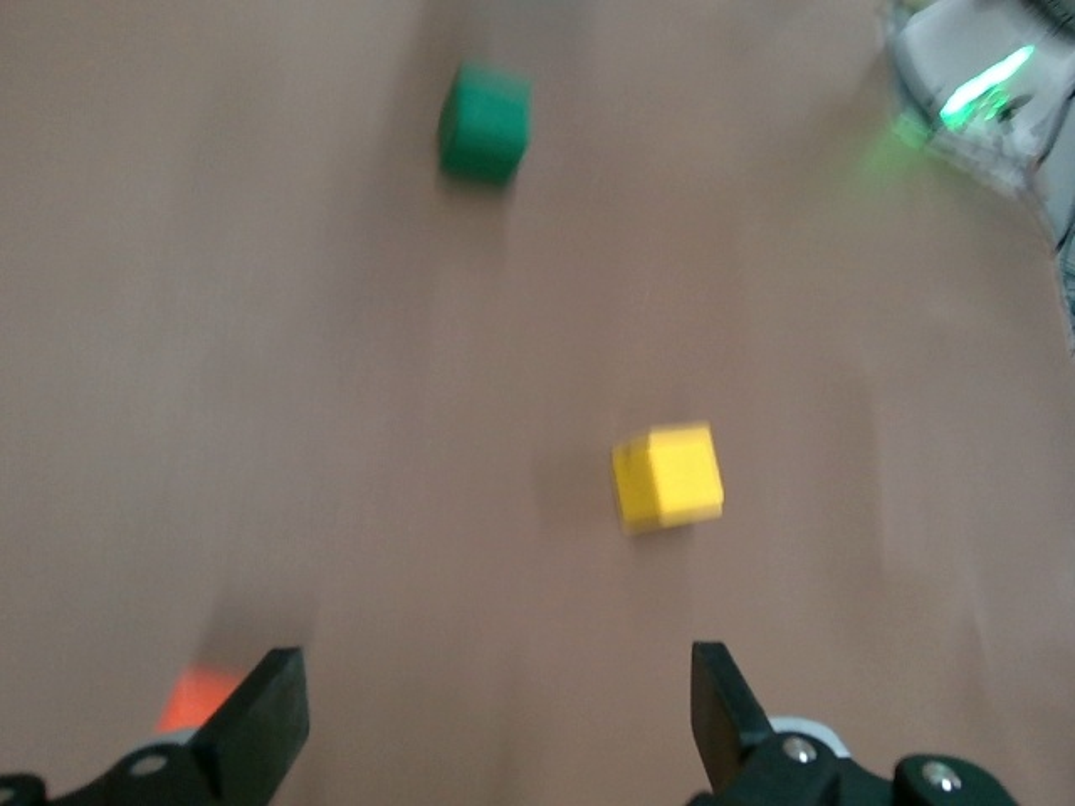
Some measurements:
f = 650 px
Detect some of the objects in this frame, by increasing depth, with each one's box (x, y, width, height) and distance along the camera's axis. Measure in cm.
- yellow cube: [613, 423, 111, 109], 40.7 cm
- green cube: [438, 64, 93, 121], 41.6 cm

